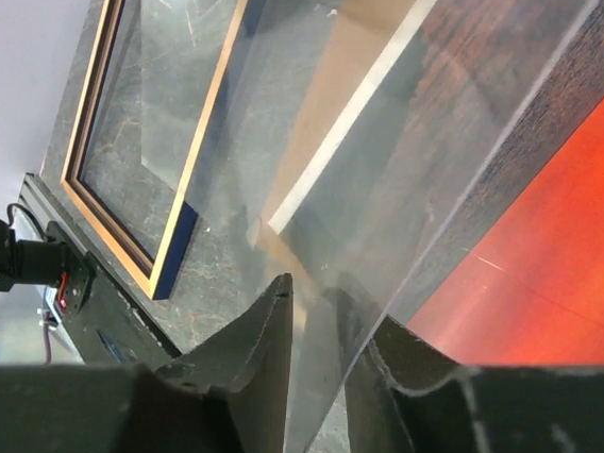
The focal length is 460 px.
Q1. What's the z-distance of the spot at (133, 72) from the camera?
1: 354 mm 2: 1143 mm 3: 636 mm
A1. 3

Q2. Give the depth of the spot at (474, 331) relative to the camera.
1: 498 mm 2: 263 mm 3: 944 mm
A2. 2

Q3. distance from camera to the spot at (547, 189)?
1: 246 mm 2: 146 mm 3: 696 mm 4: 414 mm
A3. 1

Q4. Compute the norm of the vector from the spot at (566, 251) to the spot at (10, 178).
1: 482 mm 2: 342 mm 3: 957 mm 4: 679 mm
A4. 3

